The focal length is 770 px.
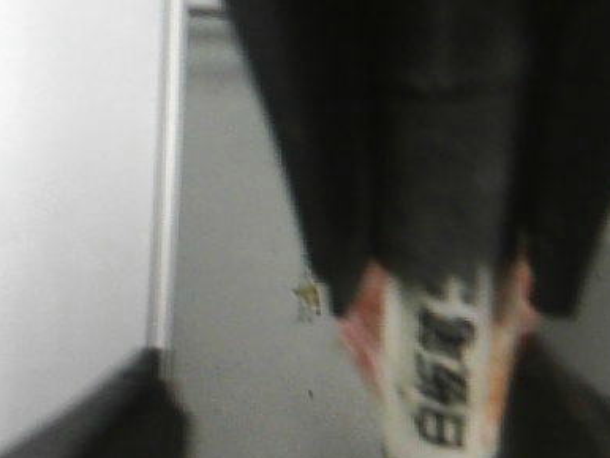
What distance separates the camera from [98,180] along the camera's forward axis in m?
0.393

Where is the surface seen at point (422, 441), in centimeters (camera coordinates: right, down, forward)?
(1.4, 2.5, 9.2)

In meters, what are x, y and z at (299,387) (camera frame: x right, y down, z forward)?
(-0.007, 0.225, 1.100)

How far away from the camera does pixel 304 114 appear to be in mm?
65

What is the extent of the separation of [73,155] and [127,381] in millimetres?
288

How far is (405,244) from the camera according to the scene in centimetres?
7.2

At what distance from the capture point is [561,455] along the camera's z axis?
0.303 feet

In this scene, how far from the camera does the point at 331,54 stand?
0.200 feet

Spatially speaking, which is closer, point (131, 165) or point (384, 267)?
point (384, 267)

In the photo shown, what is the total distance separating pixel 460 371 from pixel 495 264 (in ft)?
0.055

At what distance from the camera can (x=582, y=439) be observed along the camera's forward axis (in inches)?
3.53

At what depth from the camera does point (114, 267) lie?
396 mm

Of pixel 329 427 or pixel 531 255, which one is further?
pixel 329 427

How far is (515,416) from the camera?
0.340ft

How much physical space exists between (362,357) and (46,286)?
11.74 inches

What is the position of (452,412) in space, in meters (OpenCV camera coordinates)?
(0.017, 0.021, 0.089)

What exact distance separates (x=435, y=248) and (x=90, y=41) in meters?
0.360

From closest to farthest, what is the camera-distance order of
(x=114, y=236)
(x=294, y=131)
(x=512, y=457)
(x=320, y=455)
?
(x=294, y=131), (x=512, y=457), (x=114, y=236), (x=320, y=455)

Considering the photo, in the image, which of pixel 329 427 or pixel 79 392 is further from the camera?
pixel 329 427

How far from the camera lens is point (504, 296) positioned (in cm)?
7.6

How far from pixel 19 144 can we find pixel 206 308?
0.798m

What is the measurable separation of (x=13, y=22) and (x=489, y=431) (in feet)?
1.069

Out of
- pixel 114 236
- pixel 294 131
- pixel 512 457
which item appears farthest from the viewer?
pixel 114 236
